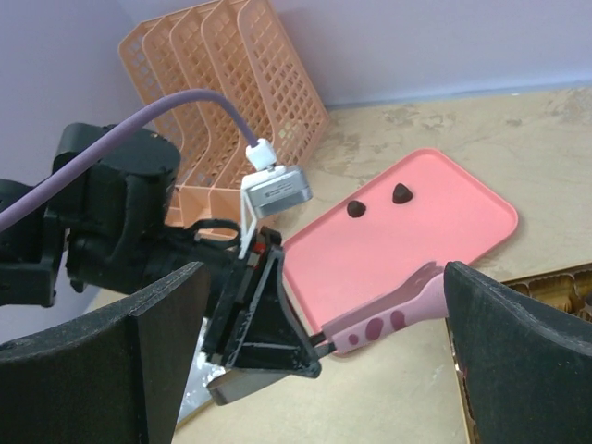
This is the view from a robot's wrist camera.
Guess how far pixel (x=481, y=128) is from the lens. Give it in centimeters. Leave out the unit. Answer: 61.4
Guess how far pixel (x=259, y=170) is from the lens. Give it in centimeters. Leave out the unit. Answer: 30.1
Guess how far pixel (x=547, y=399) is from the lens. Give it in centimeters. Leave out the unit. Answer: 7.5
